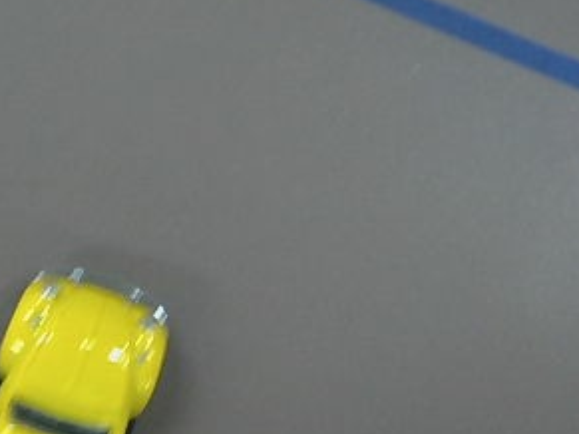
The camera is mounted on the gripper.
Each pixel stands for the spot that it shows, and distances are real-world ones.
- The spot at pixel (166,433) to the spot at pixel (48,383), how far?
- 5.4 cm.
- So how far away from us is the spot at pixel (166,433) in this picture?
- 30.6 cm.
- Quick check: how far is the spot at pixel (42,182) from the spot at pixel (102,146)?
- 2.3 cm.
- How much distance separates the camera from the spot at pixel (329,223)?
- 32.3 cm.
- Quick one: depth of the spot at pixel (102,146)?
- 30.5 cm.
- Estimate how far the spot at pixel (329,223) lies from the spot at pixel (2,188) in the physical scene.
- 11.1 cm.
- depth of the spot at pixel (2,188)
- 29.7 cm.
